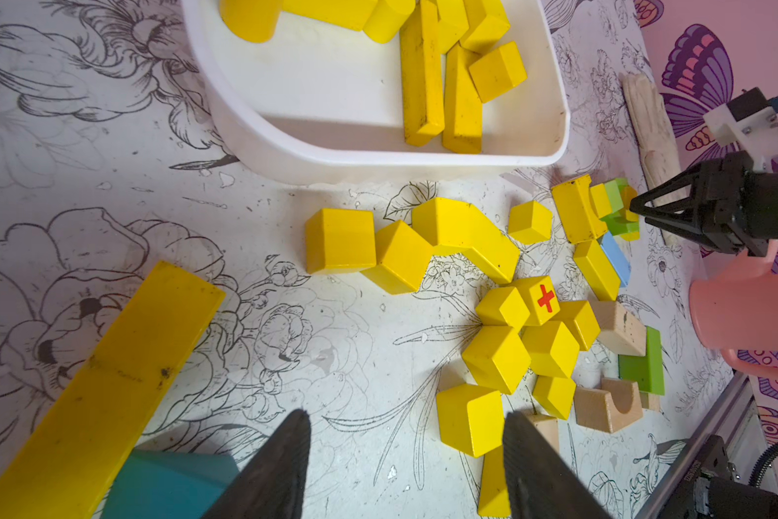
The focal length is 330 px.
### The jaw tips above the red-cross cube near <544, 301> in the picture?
No.

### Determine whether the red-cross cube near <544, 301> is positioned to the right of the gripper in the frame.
Yes.

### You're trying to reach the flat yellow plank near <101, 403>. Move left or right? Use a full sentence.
Relative to the end effector, the flat yellow plank near <101, 403> falls on the left.

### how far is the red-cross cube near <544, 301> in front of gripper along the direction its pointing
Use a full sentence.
The approach-axis offset between the TCP and the red-cross cube near <544, 301> is 14 cm.

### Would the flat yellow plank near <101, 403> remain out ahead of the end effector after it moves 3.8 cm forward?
No.

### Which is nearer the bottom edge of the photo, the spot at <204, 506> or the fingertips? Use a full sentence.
The spot at <204, 506> is closer to the bottom edge than the fingertips.

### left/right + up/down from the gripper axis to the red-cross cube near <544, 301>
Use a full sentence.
In the tool frame, pointing the fingers straight at the red-cross cube near <544, 301> calls for a shift of 10 cm right and 6 cm down.

